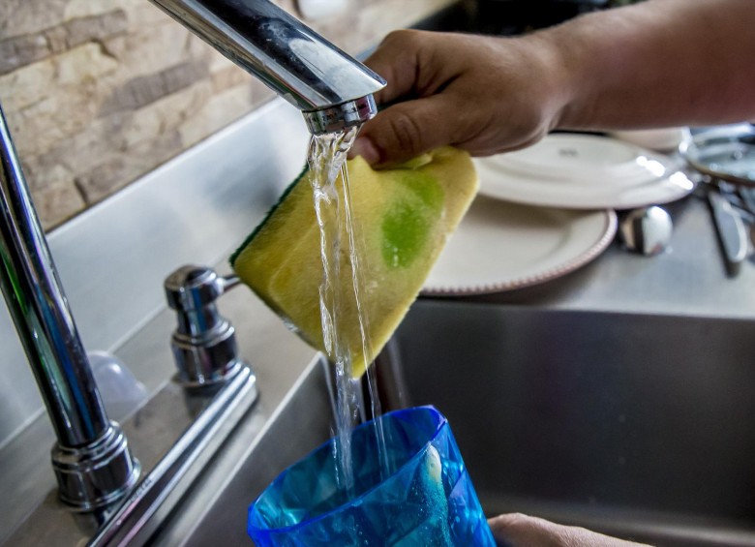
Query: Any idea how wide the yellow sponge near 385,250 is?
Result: 9.4 centimetres.
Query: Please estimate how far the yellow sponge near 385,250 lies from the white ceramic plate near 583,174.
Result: 32.8 centimetres.
